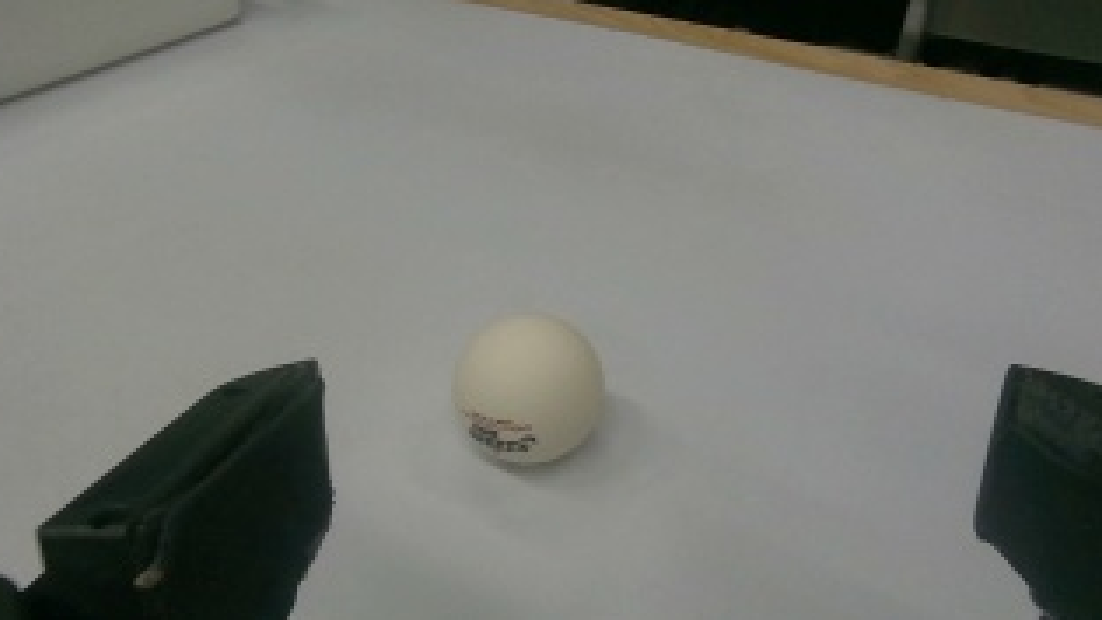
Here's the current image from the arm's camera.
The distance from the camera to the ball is 189 mm.
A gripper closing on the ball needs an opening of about 38 mm.
